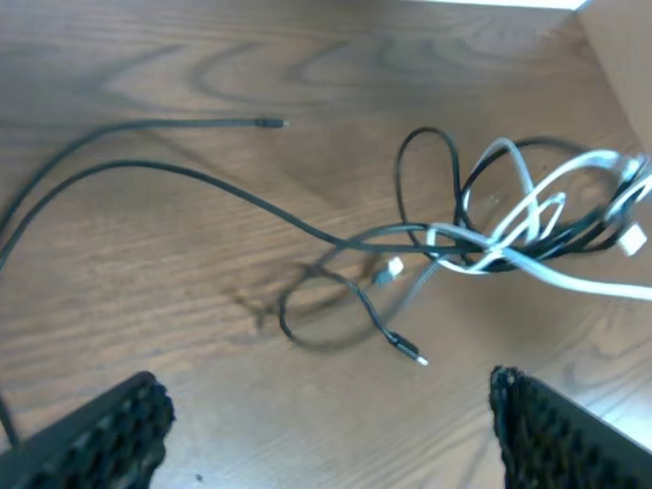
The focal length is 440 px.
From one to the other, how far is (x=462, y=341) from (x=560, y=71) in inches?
22.28

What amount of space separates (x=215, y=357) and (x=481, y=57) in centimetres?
58.1

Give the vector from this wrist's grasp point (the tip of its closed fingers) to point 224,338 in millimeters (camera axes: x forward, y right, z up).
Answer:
(268, -84, -43)

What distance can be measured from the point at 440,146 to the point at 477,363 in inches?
10.52

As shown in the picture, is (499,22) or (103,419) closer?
(103,419)

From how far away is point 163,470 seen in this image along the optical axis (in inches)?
12.43

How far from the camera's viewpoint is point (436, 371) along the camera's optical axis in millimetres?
450

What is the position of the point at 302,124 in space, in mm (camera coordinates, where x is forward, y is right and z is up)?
(465, -25, 126)

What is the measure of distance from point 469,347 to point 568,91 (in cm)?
53.8

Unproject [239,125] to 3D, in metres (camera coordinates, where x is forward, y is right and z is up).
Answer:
(0.430, -0.083, 0.115)

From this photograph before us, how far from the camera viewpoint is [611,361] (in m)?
0.585

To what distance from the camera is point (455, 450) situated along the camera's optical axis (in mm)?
432

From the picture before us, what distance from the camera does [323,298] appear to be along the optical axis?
1.364ft

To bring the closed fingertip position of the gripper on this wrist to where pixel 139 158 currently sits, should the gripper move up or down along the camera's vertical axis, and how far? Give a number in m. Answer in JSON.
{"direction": "up", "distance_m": 0.107}

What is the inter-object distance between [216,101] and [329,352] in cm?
26.1

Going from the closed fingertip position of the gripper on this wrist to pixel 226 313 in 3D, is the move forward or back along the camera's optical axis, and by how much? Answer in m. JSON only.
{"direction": "forward", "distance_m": 0.275}

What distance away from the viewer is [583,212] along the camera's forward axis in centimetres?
66.1

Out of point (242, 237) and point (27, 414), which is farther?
point (242, 237)

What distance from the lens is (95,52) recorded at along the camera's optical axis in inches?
15.21

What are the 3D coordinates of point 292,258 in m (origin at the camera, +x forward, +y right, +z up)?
(0.413, -0.031, -0.013)

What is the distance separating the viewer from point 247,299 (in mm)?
382

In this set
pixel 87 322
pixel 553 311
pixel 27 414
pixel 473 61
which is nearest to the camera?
pixel 27 414

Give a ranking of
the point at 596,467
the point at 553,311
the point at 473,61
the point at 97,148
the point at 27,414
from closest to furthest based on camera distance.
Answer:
the point at 596,467 < the point at 27,414 < the point at 97,148 < the point at 553,311 < the point at 473,61

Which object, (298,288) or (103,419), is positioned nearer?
(103,419)

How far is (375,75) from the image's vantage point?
1.769 feet

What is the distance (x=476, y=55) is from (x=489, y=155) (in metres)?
0.178

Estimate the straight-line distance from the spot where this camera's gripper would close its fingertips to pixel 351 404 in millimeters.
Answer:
321
